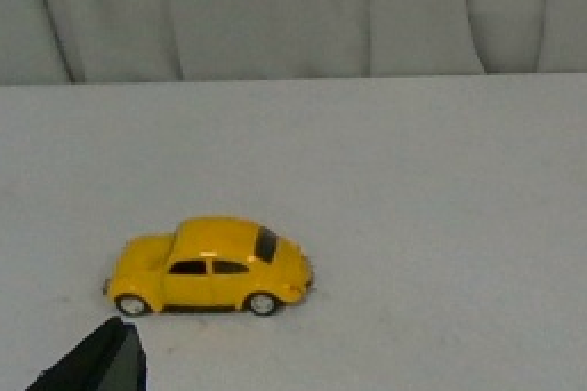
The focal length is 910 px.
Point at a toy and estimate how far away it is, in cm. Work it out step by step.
Location: (220, 264)
Opposite edges: (117, 266), (309, 266)
Apparent size = 309 - 117 = 192 px
Physical size ≈ 9.8 cm
Depth = focal length × physical size / apparent size = 910 × 9.8 / 192 = 46.4 cm
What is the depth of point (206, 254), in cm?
45.4
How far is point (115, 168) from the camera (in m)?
0.585
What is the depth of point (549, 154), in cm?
59.7
